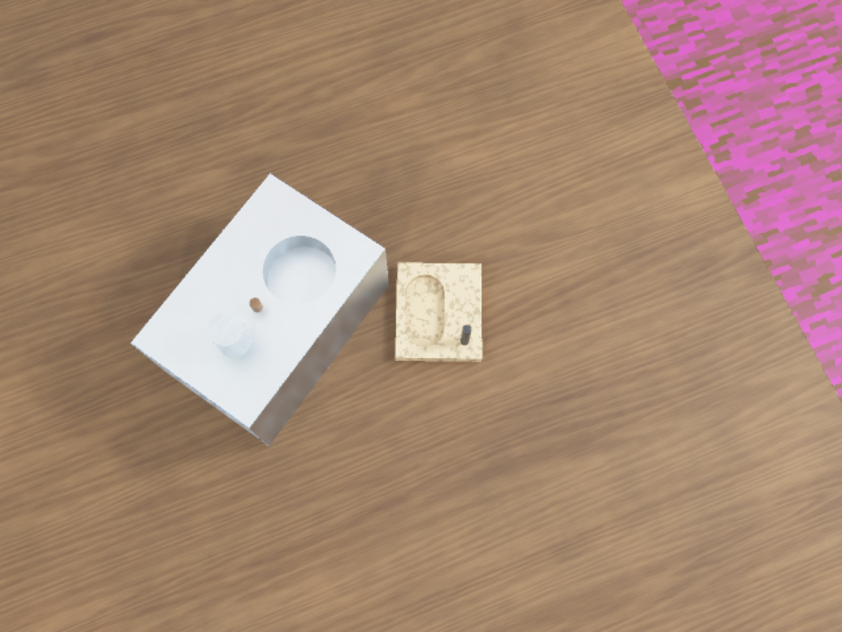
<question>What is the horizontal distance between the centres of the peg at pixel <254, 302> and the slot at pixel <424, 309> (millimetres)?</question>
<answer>103</answer>
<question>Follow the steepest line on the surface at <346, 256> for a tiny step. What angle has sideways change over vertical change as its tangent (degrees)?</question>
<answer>90</answer>
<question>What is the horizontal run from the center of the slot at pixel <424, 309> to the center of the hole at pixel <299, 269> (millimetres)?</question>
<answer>78</answer>
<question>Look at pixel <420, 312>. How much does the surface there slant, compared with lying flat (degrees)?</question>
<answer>0</answer>
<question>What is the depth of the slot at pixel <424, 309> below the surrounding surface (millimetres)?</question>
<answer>6</answer>
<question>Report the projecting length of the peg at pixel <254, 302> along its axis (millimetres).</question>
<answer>9</answer>
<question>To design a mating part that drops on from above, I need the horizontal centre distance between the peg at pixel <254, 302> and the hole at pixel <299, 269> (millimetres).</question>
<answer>34</answer>
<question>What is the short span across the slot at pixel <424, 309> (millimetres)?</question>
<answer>27</answer>
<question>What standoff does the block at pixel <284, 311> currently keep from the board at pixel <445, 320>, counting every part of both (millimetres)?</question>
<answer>6</answer>
